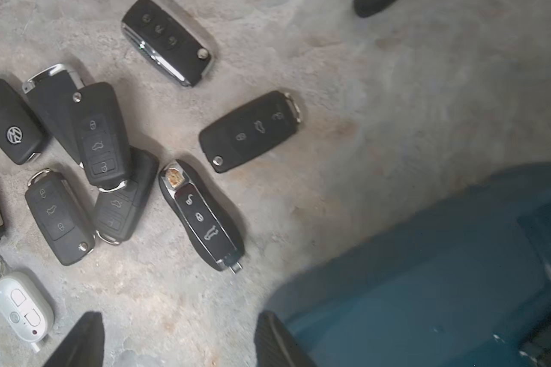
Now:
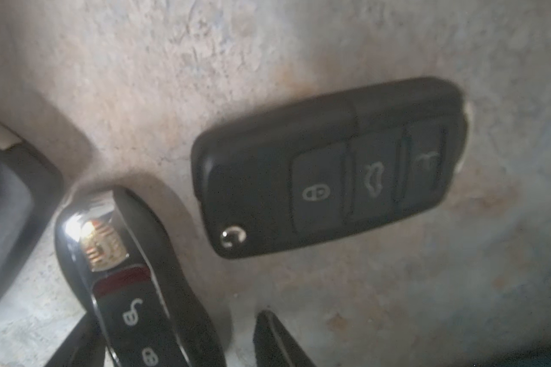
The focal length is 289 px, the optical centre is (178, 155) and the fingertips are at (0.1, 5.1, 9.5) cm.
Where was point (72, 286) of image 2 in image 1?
[168, 202]
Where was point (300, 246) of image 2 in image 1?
[246, 160]
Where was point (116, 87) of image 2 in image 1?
[171, 127]
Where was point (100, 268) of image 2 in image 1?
[175, 184]
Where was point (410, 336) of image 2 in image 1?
[346, 215]
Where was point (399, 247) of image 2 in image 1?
[309, 163]
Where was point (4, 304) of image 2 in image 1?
[141, 226]
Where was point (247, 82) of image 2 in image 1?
[214, 113]
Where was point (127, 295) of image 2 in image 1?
[186, 193]
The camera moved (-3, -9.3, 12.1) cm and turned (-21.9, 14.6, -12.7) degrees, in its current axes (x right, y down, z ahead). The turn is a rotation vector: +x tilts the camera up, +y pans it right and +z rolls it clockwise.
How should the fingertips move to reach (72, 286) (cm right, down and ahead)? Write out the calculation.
In image 1: (168, 202)
Lens distortion: small
Without the rotation = (168, 202) rotated by (21.9, -14.6, 12.7) degrees = (93, 78)
Parallax in y = 78 − 286 = -208 px
Pixels from centre = 78 − 155 = -77 px
Depth = (focal length × move down − pixels from centre × move ahead) / parallax = (289 × (-9.3) − (-77) × 12.1) / (-208) = (-2687.7 − (-931.7)) / (-208) = -1756 / (-208) = 8.4 cm
Right of the camera ≈ -3.1 cm
Down from the camera ≈ 3.6 cm
From the fingertips = (right, down, depth) − fingertips = (-3.1, 3.6, 8.4) − (0.1, 5.1, 9.5) = (-3.2, -1.5, -1.1) cm
Between the fingers? maybe
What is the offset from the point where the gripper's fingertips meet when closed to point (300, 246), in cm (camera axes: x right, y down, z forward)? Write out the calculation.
In image 1: (246, 160)
Lens distortion: small
Without the rotation = (246, 160) rotated by (21.9, -14.6, 12.7) degrees = (183, 54)
Parallax in y = 54 − 246 = -192 px
Pixels from centre = 54 − 155 = -101 px
Depth = (focal length × move down − pixels from centre × move ahead) / parallax = (289 × (-9.3) − (-101) × 12.1) / (-192) = (-2687.7 − (-1222.1)) / (-192) = -1465.6 / (-192) = 7.6 cm
Right of the camera ≈ 3.2 cm
Down from the camera ≈ 2.2 cm
From the fingertips = (right, down, depth) − fingertips = (3.2, 2.2, 7.6) − (0.1, 5.1, 9.5) = (3.1, -2.9, -1.9) cm
Between the fingers? no
